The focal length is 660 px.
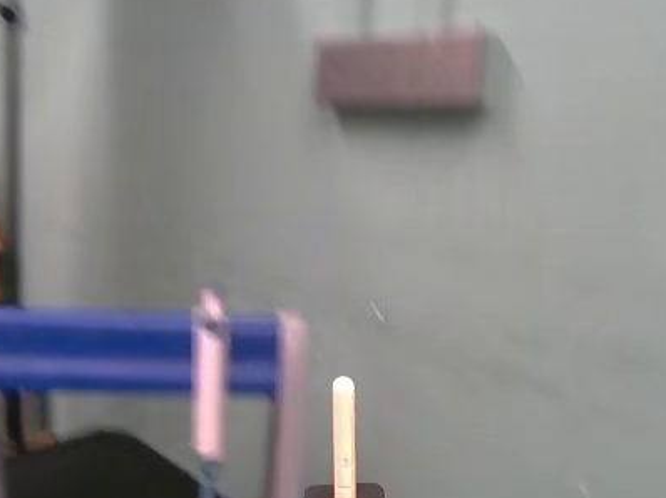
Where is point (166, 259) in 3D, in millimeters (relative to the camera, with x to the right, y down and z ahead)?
(-331, 22, 1297)

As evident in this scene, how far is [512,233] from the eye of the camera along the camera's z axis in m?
0.809

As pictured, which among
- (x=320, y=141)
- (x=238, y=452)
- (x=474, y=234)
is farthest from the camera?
(x=238, y=452)

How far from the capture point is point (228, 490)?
1236 millimetres

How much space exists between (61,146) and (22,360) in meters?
1.148

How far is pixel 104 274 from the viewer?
1466 mm

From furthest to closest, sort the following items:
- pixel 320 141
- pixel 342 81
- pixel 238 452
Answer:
1. pixel 238 452
2. pixel 320 141
3. pixel 342 81

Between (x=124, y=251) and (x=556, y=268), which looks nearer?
(x=556, y=268)

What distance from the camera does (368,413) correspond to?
0.978 meters

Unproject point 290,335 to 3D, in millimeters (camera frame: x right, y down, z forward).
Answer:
(-38, 77, 585)

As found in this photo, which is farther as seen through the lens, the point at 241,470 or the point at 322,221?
the point at 241,470

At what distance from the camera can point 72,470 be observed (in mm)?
805

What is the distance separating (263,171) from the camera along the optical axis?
1090 millimetres

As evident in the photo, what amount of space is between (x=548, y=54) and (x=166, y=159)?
76.1cm

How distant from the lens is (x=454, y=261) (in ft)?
2.837

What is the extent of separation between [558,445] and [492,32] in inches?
19.74

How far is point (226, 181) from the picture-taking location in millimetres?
1155

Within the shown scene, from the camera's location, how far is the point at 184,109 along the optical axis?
1.221 metres

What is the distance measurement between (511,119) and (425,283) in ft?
0.785

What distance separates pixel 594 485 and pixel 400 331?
30.9 centimetres

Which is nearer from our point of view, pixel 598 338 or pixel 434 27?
pixel 598 338

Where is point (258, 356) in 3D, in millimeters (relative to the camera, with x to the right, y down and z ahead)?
(-66, 96, 582)

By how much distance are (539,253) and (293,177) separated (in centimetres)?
41.7
